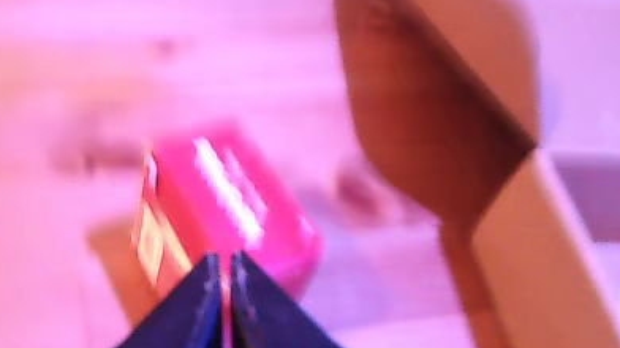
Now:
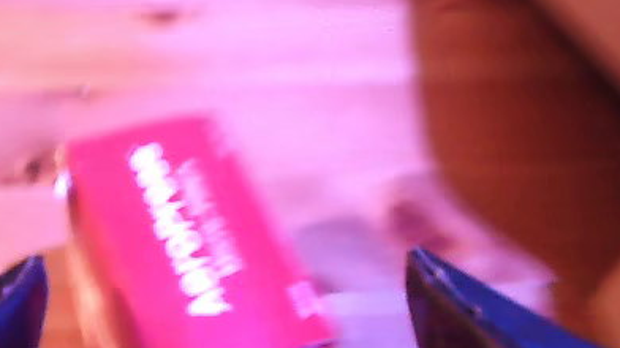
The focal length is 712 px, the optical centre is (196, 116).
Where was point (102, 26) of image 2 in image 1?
[119, 55]
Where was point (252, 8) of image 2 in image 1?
[227, 40]
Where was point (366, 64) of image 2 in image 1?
[312, 80]
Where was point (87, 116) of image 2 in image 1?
[121, 123]
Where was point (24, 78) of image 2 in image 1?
[70, 96]
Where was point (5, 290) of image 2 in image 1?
on the gripper
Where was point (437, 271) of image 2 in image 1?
on the gripper
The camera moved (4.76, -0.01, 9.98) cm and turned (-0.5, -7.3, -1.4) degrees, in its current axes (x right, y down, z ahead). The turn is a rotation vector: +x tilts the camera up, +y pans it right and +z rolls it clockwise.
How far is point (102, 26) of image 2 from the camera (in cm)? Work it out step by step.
Match in image 1: (119, 55)
Lens distortion: small
Corrected for the turn = (119, 55) rotated by (0.5, 7.3, 1.4) degrees = (212, 48)
Parallax in x = 212 - 102 = 110 px
Pixels from centre = 212 - 196 = 16 px
Depth = (focal length * move right - pixels from centre * move ahead) / parallax = (712 * 4.76 - 16 * 9.98) / 110 = (3389.12 - 159.68) / 110 = 3229.44 / 110 = 29.4 cm
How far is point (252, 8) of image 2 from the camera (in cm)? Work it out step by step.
Match in image 1: (227, 40)
Lens distortion: small
Corrected for the turn = (227, 40) rotated by (0.5, 7.3, 1.4) degrees = (321, 35)
Parallax in x = 321 - 252 = 69 px
Pixels from centre = 321 - 196 = 125 px
Depth = (focal length * move right - pixels from centre * move ahead) / parallax = (712 * 4.76 - 125 * 9.98) / 69 = (3389.12 - 1247.5) / 69 = 2141.62 / 69 = 31.0 cm
